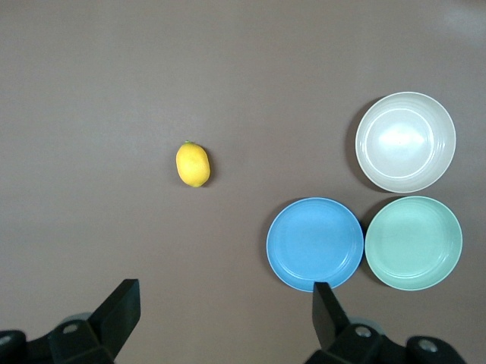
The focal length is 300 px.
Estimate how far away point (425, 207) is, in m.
0.596
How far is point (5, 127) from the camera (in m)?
0.604
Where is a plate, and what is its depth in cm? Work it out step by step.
Position in the image: (314, 238)
Edge pixels: (267, 253), (362, 234)
Size in pixels = sqrt((362 - 267)**2 + (253 - 234)**2) = 97 px
True size ~ 19.5 cm
Depth = focal length * true size / size in pixels = 300 * 19.5 / 97 = 60.3 cm
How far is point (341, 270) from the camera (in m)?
0.609
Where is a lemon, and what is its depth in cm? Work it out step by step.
Position in the image: (191, 158)
Edge pixels: (189, 141), (196, 186)
Size in pixels = sqrt((196 - 189)**2 + (186 - 141)**2) = 46 px
True size ~ 8.7 cm
Depth = focal length * true size / size in pixels = 300 * 8.7 / 46 = 56.7 cm
